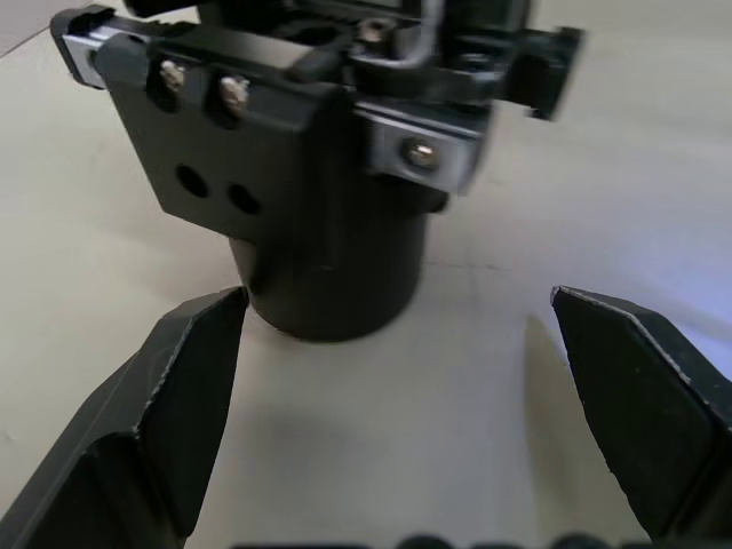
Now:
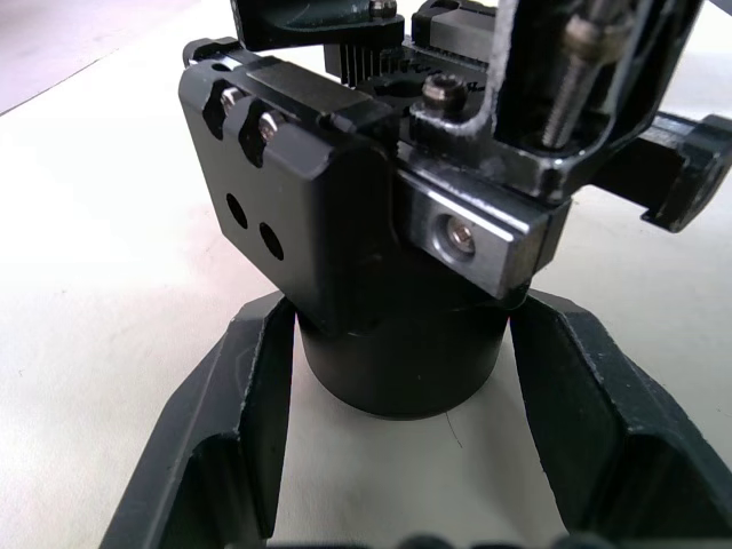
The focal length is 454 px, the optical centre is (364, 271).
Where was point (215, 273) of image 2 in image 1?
hidden
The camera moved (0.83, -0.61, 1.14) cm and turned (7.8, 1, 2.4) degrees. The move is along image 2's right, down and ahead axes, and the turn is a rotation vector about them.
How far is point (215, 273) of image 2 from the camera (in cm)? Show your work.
Same point in image 1: hidden, so can't triangulate
Depth by eye ≈ 13.2 cm
